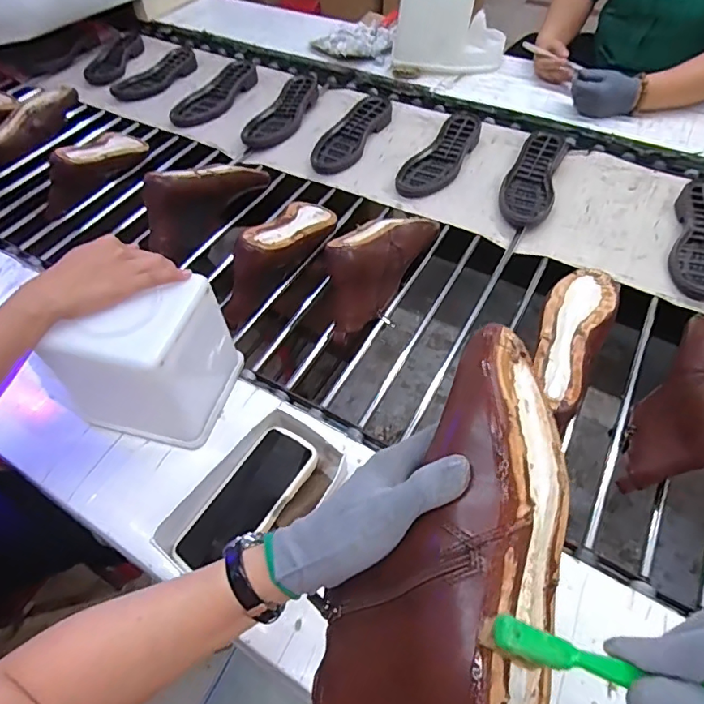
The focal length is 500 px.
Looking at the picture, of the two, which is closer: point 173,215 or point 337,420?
point 337,420

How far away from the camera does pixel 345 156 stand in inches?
40.38

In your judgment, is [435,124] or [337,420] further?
[435,124]

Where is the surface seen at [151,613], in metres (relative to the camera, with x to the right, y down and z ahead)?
(-0.126, 0.164, 0.312)

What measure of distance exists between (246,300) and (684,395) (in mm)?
581

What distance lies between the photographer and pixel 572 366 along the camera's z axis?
619 mm

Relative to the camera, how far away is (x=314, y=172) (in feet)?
3.321

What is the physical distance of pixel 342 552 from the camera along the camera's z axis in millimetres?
292

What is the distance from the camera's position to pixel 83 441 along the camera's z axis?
0.614 meters

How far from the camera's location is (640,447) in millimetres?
590

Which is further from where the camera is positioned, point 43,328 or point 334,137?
point 334,137

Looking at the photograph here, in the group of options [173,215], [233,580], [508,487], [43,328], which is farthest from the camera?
[173,215]

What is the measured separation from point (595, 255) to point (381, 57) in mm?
772

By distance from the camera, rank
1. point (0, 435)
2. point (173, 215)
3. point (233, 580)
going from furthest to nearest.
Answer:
point (173, 215), point (0, 435), point (233, 580)

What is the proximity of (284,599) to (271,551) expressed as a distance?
1.49 inches

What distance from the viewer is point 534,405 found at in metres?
0.334

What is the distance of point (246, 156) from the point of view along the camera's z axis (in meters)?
1.078

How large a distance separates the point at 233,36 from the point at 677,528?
1.580 metres

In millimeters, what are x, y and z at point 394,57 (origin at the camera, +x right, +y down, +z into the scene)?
(102, -702, 1193)

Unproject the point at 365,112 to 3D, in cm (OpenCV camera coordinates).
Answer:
(2.9, -52.3, 109.1)

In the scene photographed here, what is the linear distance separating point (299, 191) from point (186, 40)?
83.6 centimetres

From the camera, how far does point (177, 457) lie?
0.590 m

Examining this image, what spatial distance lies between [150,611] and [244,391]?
34.8 centimetres
